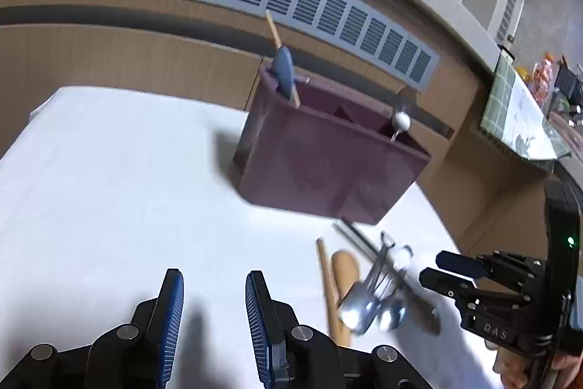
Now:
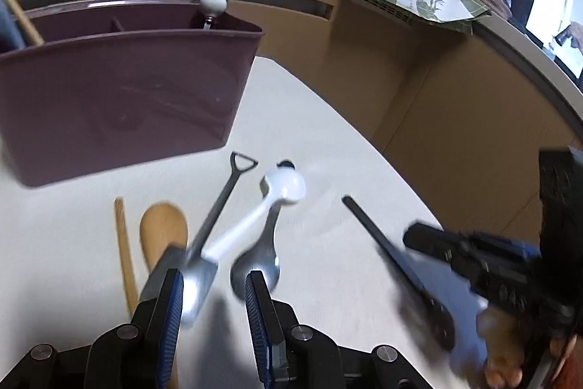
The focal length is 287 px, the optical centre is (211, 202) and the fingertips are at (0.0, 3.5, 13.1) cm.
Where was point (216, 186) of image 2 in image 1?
[372, 251]
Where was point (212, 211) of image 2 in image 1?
[374, 267]
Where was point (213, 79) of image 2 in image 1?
[394, 179]
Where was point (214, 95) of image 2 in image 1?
[389, 190]
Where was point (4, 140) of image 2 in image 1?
[242, 160]
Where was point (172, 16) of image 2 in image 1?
[374, 120]
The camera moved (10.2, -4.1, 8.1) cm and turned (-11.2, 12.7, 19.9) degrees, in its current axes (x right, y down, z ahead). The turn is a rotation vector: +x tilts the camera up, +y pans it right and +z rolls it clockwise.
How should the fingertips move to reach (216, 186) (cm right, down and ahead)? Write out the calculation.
In image 1: (372, 251)
Lens distortion: too large to triangulate
Depth ≈ 21.5 cm
Right of the camera = (x - centre x) × depth / focal length = (216 - 211) × 21.5 / 287 = 0.4 cm
Down from the camera = (y - centre y) × depth / focal length = (186 - 202) × 21.5 / 287 = -1.2 cm
Offset = (right, down, depth) - fingertips = (0.4, -1.2, 21.5) - (0.0, 3.5, 13.1) = (0.4, -4.7, 8.4) cm
Between the fingers? no
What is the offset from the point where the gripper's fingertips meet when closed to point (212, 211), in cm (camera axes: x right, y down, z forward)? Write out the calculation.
In image 1: (374, 267)
Lens distortion: too large to triangulate
Depth ≈ 20.0 cm
Right of the camera = (x - centre x) × depth / focal length = (212 - 211) × 20.0 / 287 = 0.1 cm
Down from the camera = (y - centre y) × depth / focal length = (211 - 202) × 20.0 / 287 = 0.6 cm
Offset = (right, down, depth) - fingertips = (0.1, 0.6, 20.0) - (0.0, 3.5, 13.1) = (0.1, -2.9, 6.9) cm
Between the fingers? no
